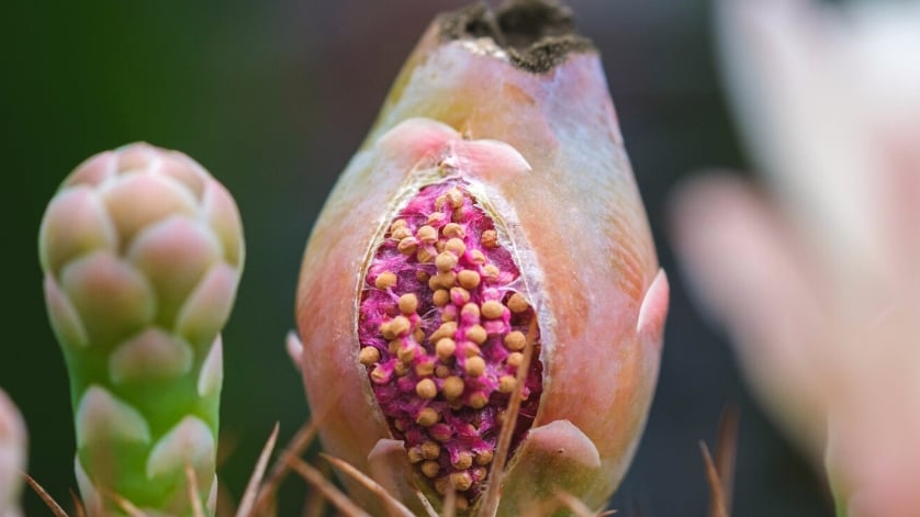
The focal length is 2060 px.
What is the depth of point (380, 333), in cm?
9.0
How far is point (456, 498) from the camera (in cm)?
9.1
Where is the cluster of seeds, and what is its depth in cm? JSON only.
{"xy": [447, 336], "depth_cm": 8.8}
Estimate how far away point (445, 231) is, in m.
0.090
